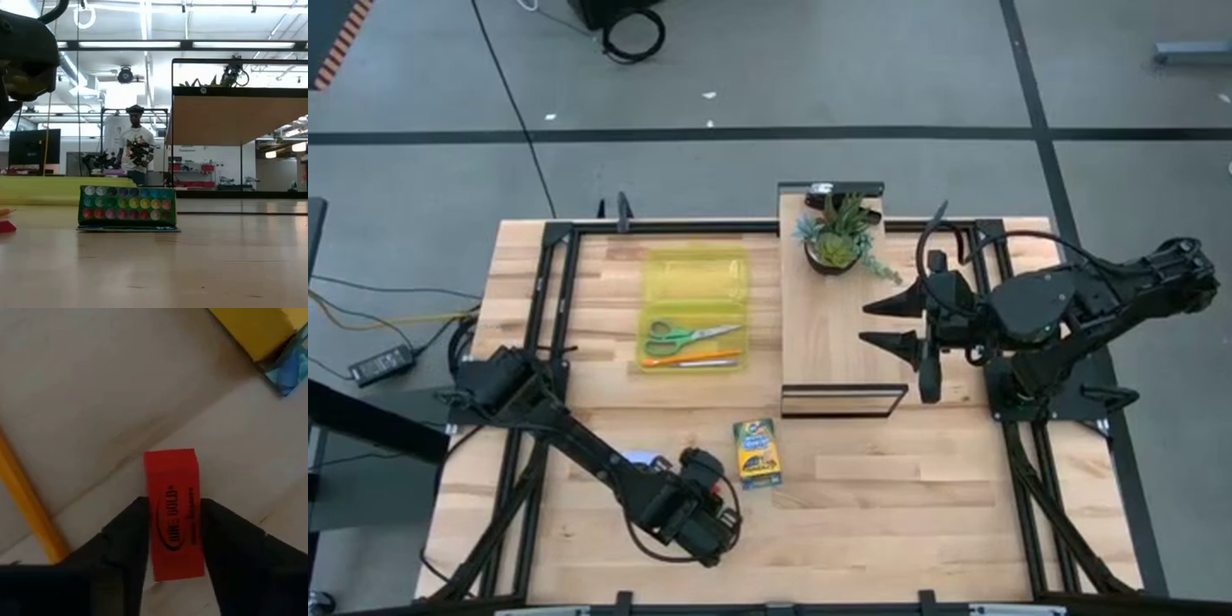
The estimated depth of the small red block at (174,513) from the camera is 9 cm.
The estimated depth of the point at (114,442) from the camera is 10 cm.
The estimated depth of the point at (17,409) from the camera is 9 cm.
